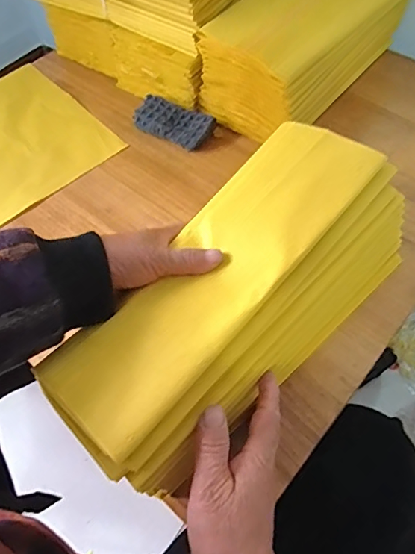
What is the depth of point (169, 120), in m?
0.60
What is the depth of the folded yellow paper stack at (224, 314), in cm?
37.8
